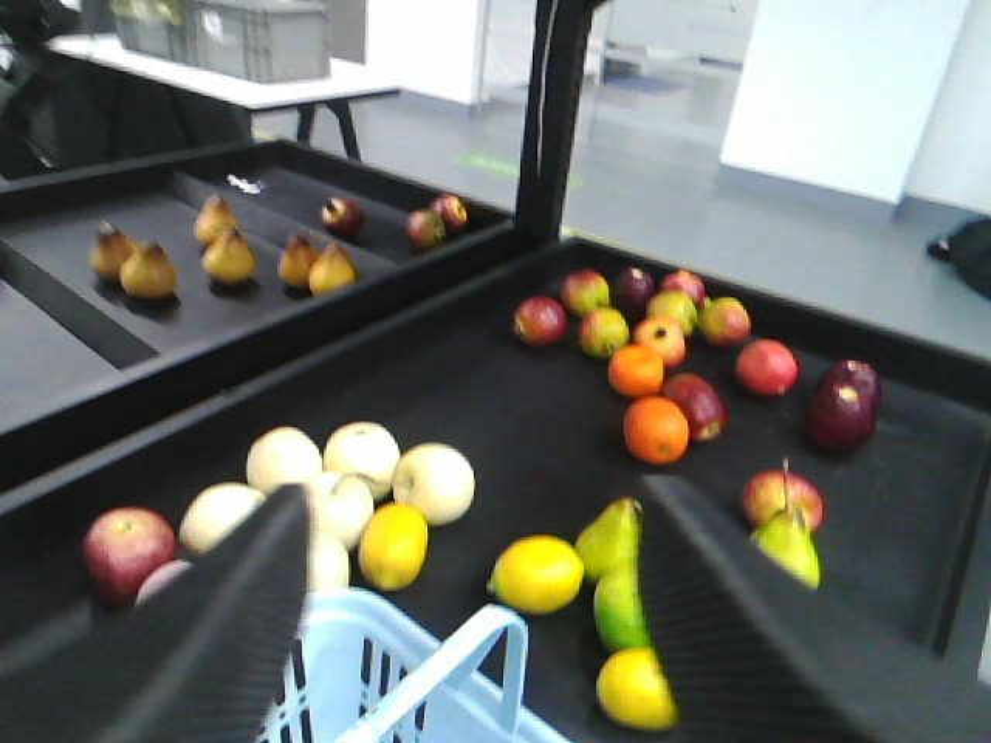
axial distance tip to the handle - 18 cm
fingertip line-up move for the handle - left 0 cm and down 20 cm
